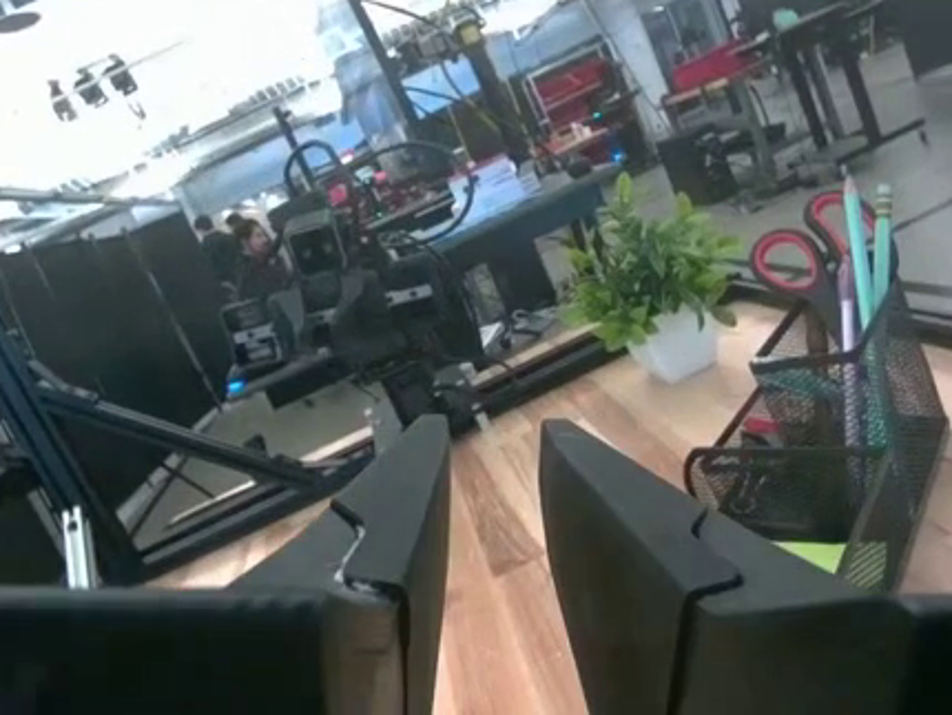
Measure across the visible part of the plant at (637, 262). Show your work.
Real size ≈ 13.1 cm
Opposite edges: (570, 258), (721, 267)
Apparent size = √((721 - 570)² + (267 - 258)²) = 151 px
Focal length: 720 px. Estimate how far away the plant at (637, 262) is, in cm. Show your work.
Distance from the camera = focal length × real size / apparent size = 720 × 13.1 / 151 = 62.5 cm
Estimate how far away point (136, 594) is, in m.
0.036
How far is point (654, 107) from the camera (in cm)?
412.5
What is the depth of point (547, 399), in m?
0.757
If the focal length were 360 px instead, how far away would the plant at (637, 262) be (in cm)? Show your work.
Distance from the camera = focal length × real size / apparent size = 360 × 13.1 / 151 = 31.2 cm
